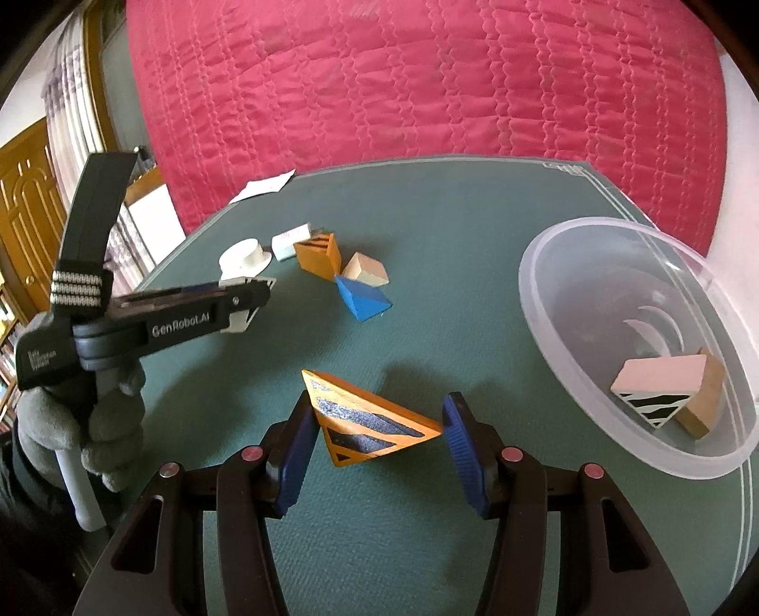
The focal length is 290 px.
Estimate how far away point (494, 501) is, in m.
0.061
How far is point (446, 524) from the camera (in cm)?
10.4
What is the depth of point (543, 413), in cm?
13.1
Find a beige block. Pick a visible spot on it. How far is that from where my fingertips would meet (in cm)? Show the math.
Where the fingertips would meet: pixel (383, 402), depth ≈ 12.9 cm
Beige block: pixel (362, 268), depth ≈ 22.5 cm
Forward = object depth - fingertip depth = 22.5 - 12.9 = 9.6 cm
Right of the fingertips ≈ -1.5 cm
Down from the fingertips ≈ -7.8 cm
Total distance = sqrt(forward^2 + right^2 + down^2) = sqrt(9.6^2 + (-1.5)^2 + (-7.8)^2) = 12.5 cm
